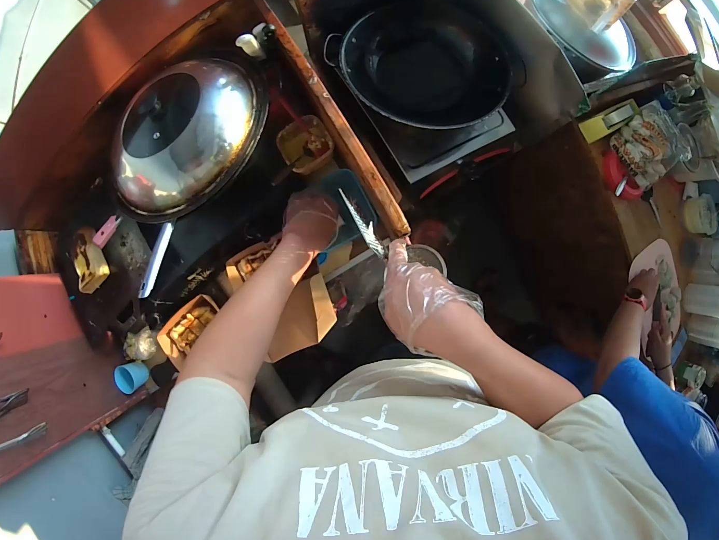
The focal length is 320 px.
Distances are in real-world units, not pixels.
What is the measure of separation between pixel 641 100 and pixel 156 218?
1.05 metres

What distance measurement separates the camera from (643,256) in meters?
0.57

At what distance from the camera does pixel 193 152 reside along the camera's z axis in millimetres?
449

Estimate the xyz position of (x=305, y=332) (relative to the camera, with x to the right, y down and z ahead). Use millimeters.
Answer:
(-96, 109, 557)

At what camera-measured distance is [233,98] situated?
441 mm

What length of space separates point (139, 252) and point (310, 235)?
0.38 m

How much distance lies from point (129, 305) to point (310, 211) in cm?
45.2

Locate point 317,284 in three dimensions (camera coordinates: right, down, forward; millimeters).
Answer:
(-79, 28, 604)

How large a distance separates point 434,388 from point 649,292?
59.2 centimetres

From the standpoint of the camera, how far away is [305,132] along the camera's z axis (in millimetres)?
600

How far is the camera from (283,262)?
1.459 feet

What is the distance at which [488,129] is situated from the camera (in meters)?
0.60

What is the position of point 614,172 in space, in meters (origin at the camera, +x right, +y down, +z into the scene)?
(0.577, -0.228, 0.535)

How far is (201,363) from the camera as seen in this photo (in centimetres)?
33.9

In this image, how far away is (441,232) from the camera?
0.88 metres

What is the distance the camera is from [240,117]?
0.44m
